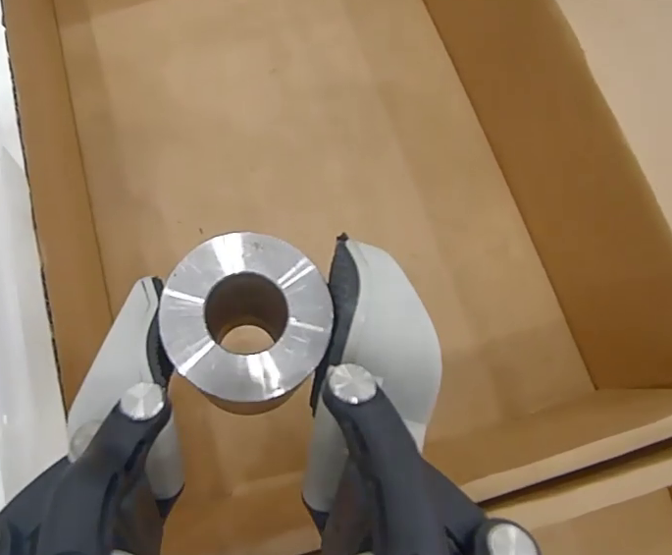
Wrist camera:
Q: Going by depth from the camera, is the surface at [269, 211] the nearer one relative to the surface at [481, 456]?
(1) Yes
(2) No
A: (2)
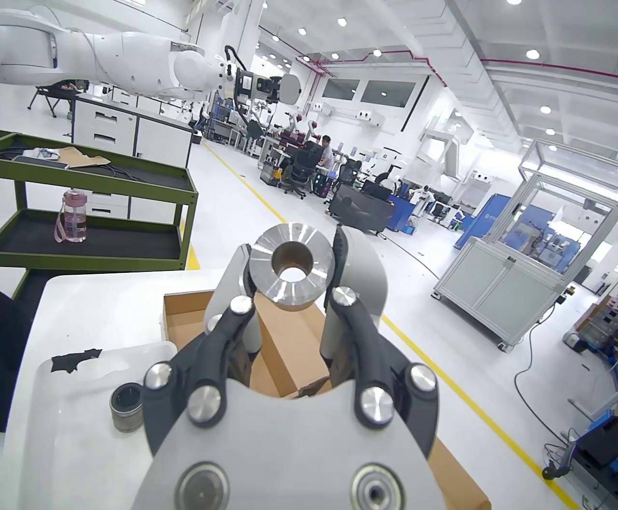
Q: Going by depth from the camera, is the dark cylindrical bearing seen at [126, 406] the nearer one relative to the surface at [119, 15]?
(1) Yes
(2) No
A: (1)
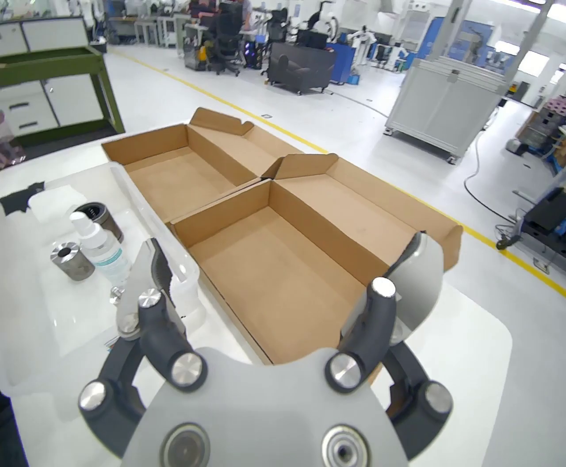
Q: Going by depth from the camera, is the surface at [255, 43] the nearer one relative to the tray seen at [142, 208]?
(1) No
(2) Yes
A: (1)
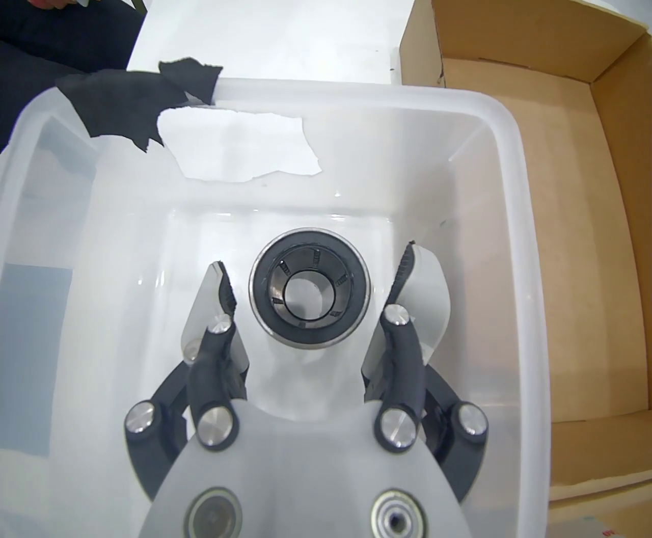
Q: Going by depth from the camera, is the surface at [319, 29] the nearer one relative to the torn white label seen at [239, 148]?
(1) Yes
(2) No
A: (2)
